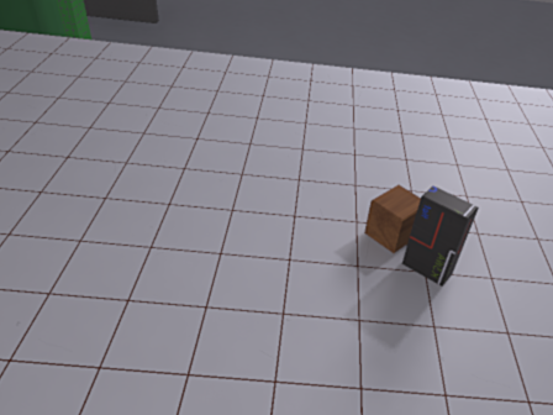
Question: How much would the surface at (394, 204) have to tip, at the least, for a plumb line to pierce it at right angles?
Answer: 1 deg

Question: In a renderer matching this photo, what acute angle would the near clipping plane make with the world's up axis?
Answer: 39 deg

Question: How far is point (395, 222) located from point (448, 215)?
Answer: 0.056m

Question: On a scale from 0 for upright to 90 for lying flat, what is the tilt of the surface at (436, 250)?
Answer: 0 deg

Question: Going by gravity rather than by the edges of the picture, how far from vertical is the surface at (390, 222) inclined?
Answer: 1 deg

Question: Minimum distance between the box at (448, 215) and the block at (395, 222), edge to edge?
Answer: 0.009m

